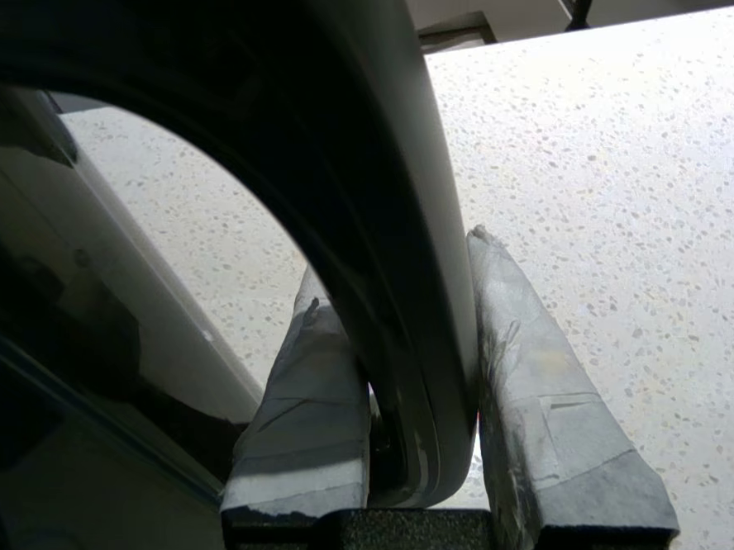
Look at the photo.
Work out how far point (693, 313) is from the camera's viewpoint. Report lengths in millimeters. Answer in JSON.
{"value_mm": 265}
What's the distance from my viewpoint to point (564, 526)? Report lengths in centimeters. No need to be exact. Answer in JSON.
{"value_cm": 6}
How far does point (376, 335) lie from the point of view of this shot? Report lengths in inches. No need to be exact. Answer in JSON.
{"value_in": 3}
